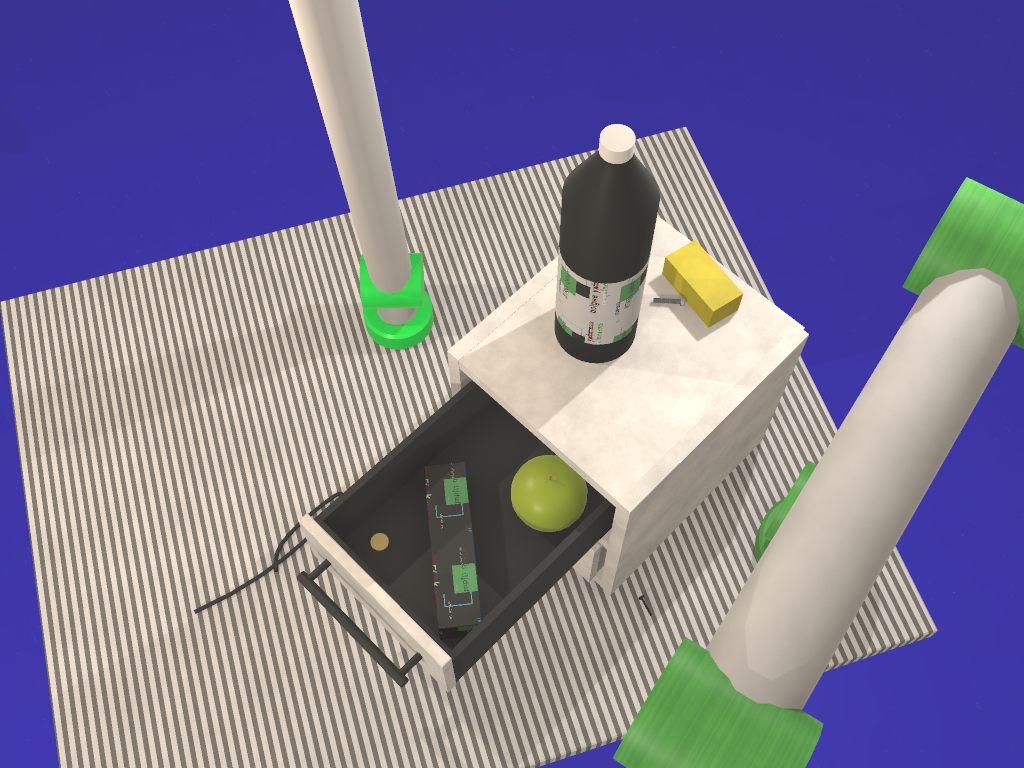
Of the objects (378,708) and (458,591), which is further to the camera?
(378,708)

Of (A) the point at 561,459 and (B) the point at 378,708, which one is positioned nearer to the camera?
(A) the point at 561,459

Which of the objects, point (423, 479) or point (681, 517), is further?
point (681, 517)

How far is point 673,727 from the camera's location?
0.782 meters

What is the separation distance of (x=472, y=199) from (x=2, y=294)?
125.2 centimetres

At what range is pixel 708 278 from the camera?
122.9cm

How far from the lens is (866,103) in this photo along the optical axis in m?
2.630

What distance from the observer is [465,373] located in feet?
4.043

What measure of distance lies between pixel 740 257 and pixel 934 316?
2.369ft

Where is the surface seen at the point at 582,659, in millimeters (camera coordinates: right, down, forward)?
(82, 321, 1341)

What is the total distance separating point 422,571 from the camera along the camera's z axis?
4.069 ft

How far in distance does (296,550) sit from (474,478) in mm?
265

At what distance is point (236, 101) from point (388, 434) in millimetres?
1442

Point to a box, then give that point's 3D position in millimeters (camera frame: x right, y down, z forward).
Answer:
(452, 550), at (-62, 175, 1209)

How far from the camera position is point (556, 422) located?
46.72 inches

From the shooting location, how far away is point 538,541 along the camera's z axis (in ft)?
4.119

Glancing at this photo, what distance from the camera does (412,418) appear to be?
148.8cm

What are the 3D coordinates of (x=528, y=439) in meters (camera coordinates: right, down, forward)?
(0.019, 0.063, 1.313)
